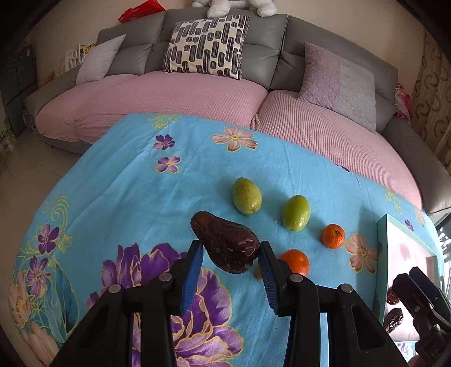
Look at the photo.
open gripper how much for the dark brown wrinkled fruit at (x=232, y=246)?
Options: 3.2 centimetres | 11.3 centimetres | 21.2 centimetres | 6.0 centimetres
3.2 centimetres

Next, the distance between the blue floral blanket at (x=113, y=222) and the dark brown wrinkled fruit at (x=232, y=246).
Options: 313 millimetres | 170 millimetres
170 millimetres

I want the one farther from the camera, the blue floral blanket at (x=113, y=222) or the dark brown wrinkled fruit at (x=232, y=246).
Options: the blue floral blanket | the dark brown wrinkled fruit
the blue floral blanket

